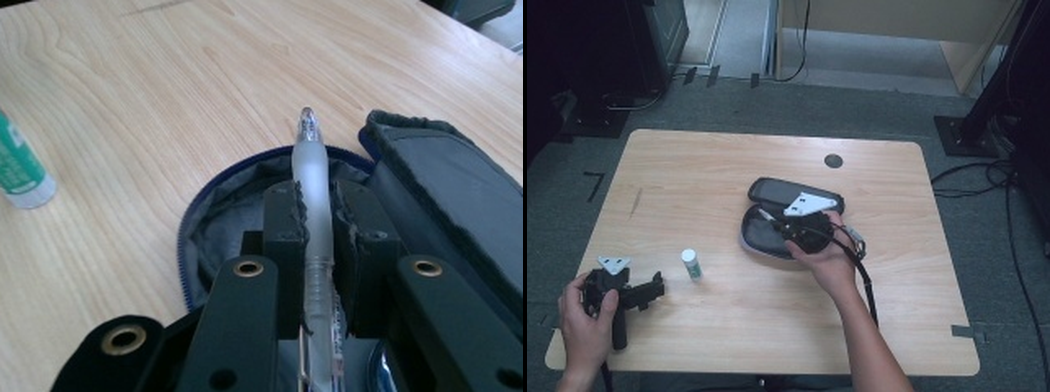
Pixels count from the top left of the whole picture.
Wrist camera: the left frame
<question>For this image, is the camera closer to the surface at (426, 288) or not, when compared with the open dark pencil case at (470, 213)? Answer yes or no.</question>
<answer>yes</answer>
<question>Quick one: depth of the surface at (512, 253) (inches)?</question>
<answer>approximately 6.2 in</answer>
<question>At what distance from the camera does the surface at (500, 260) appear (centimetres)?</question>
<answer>approximately 14.8 cm</answer>
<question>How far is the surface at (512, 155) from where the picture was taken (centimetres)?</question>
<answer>approximately 25.4 cm</answer>
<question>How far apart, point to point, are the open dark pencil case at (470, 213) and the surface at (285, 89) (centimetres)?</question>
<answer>approximately 17.7 cm</answer>
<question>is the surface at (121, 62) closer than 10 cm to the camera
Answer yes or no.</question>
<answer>no</answer>
